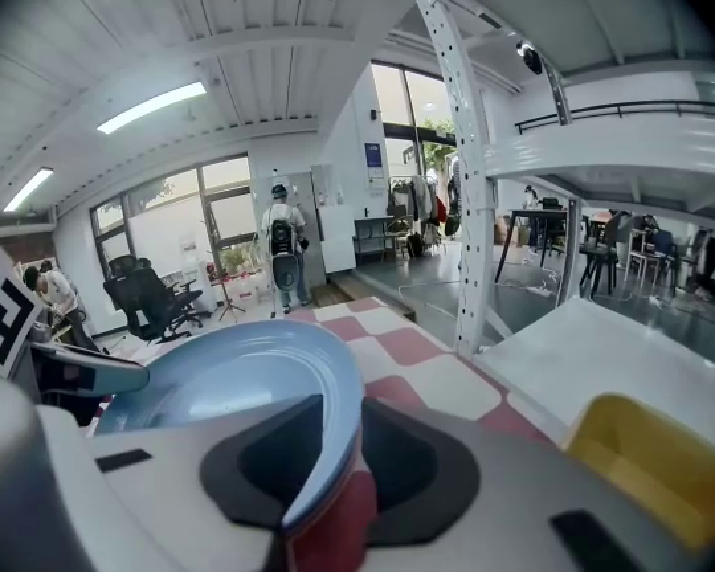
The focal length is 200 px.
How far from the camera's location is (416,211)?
3750 millimetres

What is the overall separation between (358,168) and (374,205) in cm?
72.8

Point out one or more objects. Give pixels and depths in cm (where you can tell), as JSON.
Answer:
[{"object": "yellow plate", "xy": [656, 482]}, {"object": "blue plate", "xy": [237, 370], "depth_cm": 16.4}]

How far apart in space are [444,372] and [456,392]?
32 mm

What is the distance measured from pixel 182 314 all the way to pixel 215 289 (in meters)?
0.83

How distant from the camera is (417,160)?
161.76 inches

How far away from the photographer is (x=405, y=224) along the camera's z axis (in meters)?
3.76

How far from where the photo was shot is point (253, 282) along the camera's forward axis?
9.388 feet

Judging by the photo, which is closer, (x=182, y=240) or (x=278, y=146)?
(x=182, y=240)

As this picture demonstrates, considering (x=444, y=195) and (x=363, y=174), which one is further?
(x=444, y=195)

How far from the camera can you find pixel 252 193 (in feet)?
8.36

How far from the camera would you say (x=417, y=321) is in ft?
5.00

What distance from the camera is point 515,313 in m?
1.30

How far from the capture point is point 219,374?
158 millimetres

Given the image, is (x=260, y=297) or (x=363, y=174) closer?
(x=260, y=297)

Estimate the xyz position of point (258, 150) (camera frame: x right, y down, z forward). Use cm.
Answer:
(-157.5, -226.8, 276.4)

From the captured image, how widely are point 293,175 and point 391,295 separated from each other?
7.373 feet

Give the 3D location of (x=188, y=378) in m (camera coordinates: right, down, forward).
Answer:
(-0.164, 0.087, 0.145)
